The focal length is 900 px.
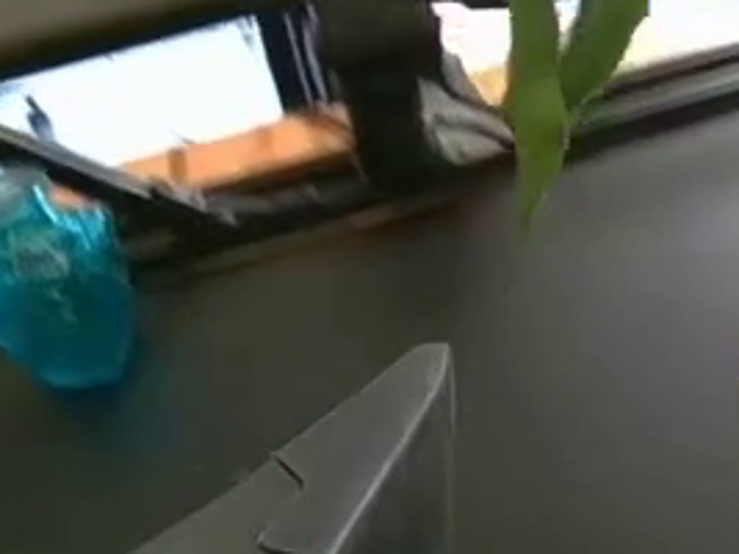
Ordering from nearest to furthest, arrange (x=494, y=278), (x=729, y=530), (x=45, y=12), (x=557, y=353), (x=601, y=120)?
(x=729, y=530) → (x=557, y=353) → (x=494, y=278) → (x=601, y=120) → (x=45, y=12)

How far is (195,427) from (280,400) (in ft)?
0.161

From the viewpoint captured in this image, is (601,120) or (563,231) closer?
(563,231)

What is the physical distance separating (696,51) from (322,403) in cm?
43.5

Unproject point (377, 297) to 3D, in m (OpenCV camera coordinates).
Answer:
(0.008, 0.013, 0.585)

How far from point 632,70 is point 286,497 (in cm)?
70.2

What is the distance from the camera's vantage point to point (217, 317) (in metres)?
0.607

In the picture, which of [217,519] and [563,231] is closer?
[217,519]

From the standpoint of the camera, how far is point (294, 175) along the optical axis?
2.283 ft

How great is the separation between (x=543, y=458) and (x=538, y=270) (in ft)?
0.496

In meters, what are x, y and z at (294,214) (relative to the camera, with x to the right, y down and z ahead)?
(-0.049, -0.045, 0.653)

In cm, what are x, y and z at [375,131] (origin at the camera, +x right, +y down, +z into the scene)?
(0.6, -10.1, 62.9)

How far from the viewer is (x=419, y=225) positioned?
2.088ft

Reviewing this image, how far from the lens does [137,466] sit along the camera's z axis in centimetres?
52.2

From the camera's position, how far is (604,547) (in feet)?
1.340

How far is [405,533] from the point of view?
78 mm

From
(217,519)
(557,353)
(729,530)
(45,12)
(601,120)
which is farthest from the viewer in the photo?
(45,12)

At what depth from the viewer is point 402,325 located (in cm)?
56.1

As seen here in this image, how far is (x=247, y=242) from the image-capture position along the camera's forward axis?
656 millimetres

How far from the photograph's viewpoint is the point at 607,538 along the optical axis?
41.2 cm

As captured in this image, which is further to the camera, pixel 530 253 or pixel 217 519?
pixel 530 253

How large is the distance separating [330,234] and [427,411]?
568mm

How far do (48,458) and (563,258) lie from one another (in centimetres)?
32.3
